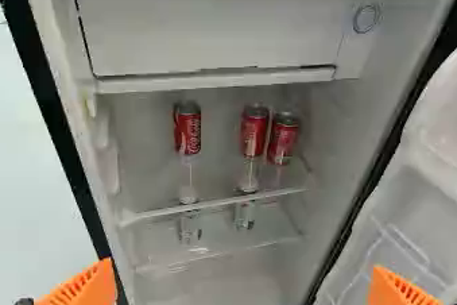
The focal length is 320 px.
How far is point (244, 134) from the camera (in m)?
0.679
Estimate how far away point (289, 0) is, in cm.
38.6
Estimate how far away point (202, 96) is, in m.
0.706
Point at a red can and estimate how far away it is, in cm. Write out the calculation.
Location: (186, 111)
Edge pixels: (186, 100), (186, 154)
Size in pixels = 154 - 100 = 54 px
Actual size: about 10.9 cm
Depth = focal length * actual size / size in pixels = 320 * 10.9 / 54 = 64.6 cm
